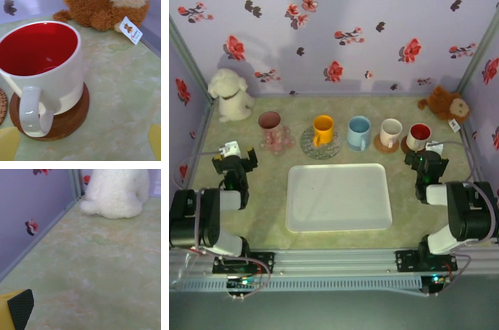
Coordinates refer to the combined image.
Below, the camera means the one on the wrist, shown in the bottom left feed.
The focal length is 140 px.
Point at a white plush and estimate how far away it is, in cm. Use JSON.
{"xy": [117, 188], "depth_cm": 27.3}
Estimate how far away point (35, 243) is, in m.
0.341
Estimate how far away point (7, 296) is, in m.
0.079
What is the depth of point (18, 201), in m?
0.294
